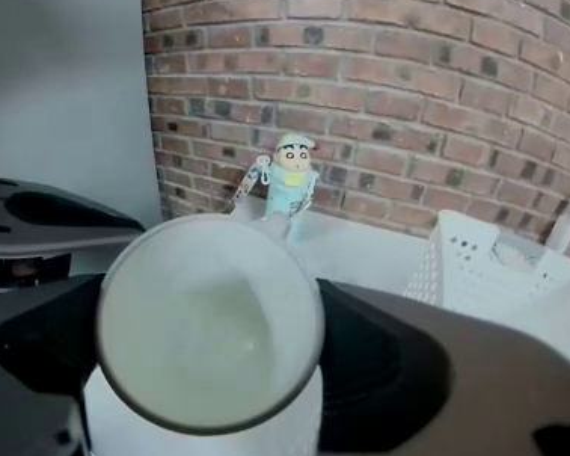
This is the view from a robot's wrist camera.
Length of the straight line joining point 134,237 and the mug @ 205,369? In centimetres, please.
About 9.7 centimeters, straight-line.
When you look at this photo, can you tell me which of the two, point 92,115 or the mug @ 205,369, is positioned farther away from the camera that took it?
Probably point 92,115.
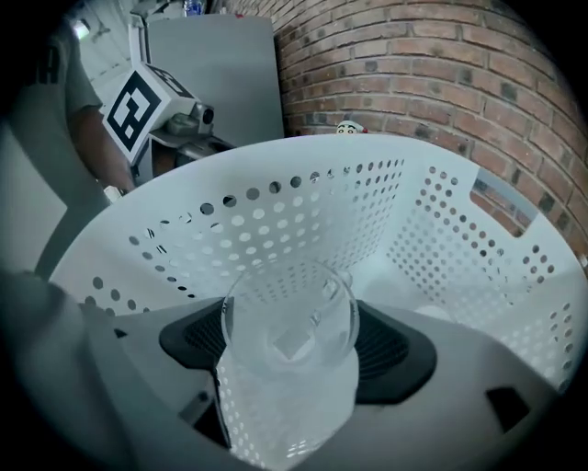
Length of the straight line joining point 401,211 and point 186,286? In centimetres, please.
About 28.1 centimeters, straight-line.
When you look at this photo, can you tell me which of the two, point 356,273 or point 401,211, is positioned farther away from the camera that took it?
Probably point 356,273.
